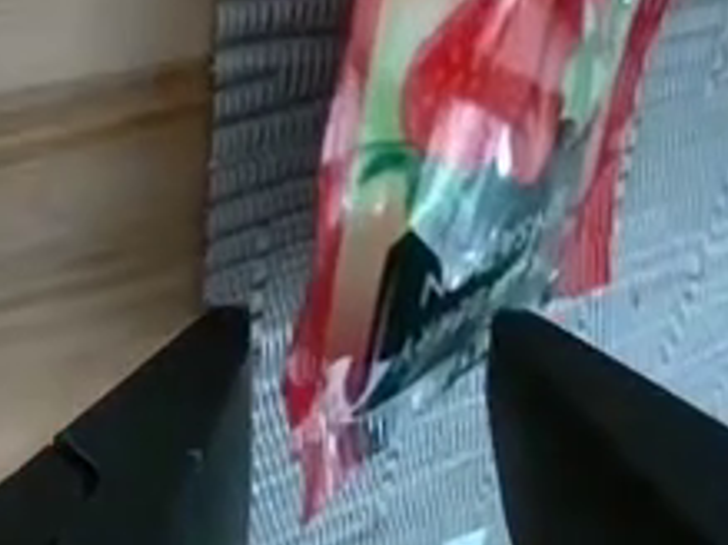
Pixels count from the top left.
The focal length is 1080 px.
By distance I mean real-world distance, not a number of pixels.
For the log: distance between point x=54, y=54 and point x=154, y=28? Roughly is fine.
1 centimetre.
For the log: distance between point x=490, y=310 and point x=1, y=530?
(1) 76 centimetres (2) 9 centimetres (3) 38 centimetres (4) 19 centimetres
2
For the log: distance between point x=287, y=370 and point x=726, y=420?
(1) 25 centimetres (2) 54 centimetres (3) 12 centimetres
3
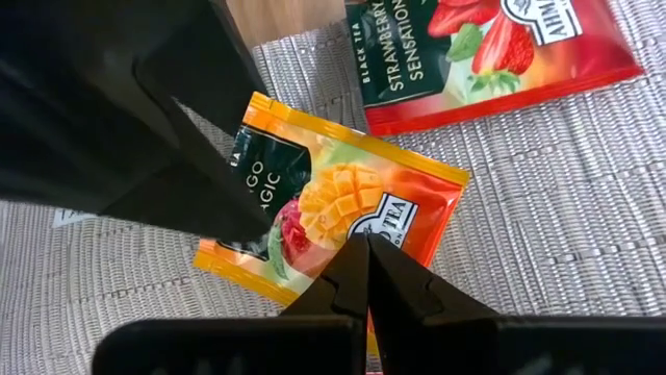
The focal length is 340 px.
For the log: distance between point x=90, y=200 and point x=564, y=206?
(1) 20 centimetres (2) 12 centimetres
2
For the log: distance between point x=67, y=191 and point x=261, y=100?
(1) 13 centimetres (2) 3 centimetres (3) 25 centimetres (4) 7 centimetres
4
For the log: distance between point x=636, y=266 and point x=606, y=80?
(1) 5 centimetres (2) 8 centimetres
1
